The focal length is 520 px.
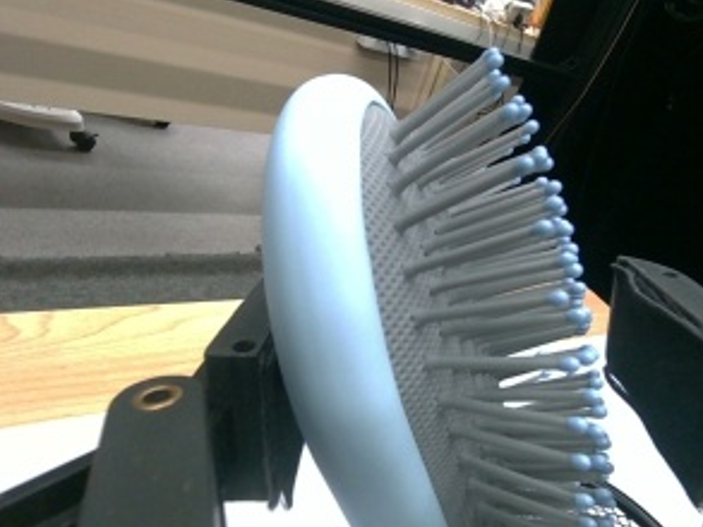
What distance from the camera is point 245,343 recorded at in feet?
0.248

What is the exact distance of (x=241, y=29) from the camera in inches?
46.00

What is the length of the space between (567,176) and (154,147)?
131.4cm

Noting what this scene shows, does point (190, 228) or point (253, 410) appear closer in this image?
point (253, 410)

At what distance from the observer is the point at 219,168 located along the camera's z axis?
1.811 m

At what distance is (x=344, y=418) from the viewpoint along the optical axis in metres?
0.063

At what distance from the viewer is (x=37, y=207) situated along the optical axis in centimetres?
138.8

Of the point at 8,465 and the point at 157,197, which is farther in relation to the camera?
the point at 157,197

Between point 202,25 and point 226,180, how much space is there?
26.24 inches

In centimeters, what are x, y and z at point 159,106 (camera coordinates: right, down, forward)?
(-42.6, -35.3, 122.6)

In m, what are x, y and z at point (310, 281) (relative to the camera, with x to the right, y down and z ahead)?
(-0.005, 0.002, 0.063)

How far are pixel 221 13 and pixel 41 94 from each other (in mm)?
399

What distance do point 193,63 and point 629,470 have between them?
117.2 cm

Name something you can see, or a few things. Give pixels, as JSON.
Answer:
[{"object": "hairbrush", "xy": [385, 338]}]

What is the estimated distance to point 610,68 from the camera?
1.155 meters

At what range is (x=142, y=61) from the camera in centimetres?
115.2

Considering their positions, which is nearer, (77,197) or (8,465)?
(8,465)

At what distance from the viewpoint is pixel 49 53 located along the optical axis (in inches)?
42.84
